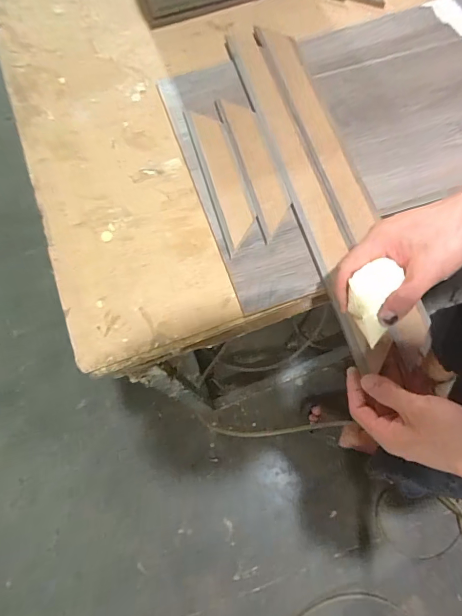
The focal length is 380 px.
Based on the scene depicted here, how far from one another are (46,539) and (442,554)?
1149 millimetres

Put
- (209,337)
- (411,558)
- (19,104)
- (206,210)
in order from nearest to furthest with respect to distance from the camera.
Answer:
(209,337), (206,210), (19,104), (411,558)

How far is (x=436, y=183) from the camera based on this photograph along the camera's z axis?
45.0cm

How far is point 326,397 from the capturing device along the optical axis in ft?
3.96

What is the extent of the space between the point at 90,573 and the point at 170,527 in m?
0.26

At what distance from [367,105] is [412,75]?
0.08 meters

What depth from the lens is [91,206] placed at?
489 mm

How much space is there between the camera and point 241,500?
43.52 inches

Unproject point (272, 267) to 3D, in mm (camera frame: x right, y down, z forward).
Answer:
(48, -46, 437)

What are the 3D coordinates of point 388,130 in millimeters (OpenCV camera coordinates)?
(199, -223, 486)

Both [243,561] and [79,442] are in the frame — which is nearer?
[243,561]

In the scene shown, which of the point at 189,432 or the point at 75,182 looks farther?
the point at 189,432

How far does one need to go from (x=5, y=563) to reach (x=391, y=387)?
4.290 ft

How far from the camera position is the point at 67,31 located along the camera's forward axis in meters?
0.61

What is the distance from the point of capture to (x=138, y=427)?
1.19m

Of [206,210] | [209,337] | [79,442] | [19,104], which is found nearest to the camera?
[209,337]

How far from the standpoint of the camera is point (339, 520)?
3.460ft

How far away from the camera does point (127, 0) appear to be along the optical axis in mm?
621

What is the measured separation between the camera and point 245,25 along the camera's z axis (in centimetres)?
57.6

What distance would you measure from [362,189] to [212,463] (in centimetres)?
95.3

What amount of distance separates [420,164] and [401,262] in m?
0.20

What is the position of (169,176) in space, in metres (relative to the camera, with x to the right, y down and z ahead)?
(-0.078, -0.167, 0.502)

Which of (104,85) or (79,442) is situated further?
(79,442)
